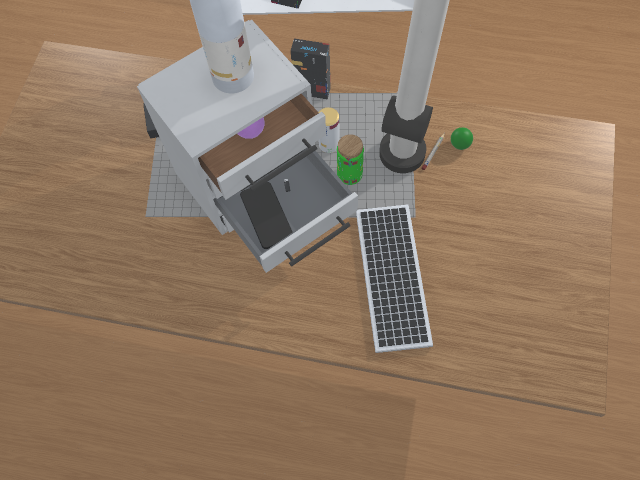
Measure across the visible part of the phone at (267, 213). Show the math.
True size ~ 7.6 cm
Opposite edges: (251, 221), (281, 207)
Apparent size = sqrt((281 - 251)**2 + (221 - 207)**2) = 33 px
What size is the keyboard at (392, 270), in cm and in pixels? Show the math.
True size ~ 35.5 cm
Opposite edges: (383, 207), (404, 349)
Apparent size = sqrt((404 - 383)**2 + (349 - 207)**2) = 144 px
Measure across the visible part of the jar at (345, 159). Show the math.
True size ~ 5.9 cm
Opposite edges: (337, 159), (362, 159)
Apparent size = 362 - 337 = 25 px
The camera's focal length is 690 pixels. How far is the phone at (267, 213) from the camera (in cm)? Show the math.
Distance = focal length * true size / apparent size = 690 * 7.6 / 33 = 158.9 cm
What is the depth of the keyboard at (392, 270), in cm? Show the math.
Distance = focal length * true size / apparent size = 690 * 35.5 / 144 = 170.1 cm
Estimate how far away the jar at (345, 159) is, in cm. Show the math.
Distance = focal length * true size / apparent size = 690 * 5.9 / 25 = 162.8 cm
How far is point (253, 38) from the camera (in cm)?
147.1
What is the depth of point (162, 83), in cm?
143.0
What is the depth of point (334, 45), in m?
2.91
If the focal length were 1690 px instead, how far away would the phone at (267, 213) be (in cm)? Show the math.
Distance = focal length * true size / apparent size = 1690 * 7.6 / 33 = 389.2 cm
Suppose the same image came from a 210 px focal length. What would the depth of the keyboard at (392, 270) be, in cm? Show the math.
Distance = focal length * true size / apparent size = 210 * 35.5 / 144 = 51.8 cm
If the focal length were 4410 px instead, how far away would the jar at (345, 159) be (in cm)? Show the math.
Distance = focal length * true size / apparent size = 4410 * 5.9 / 25 = 1040.8 cm
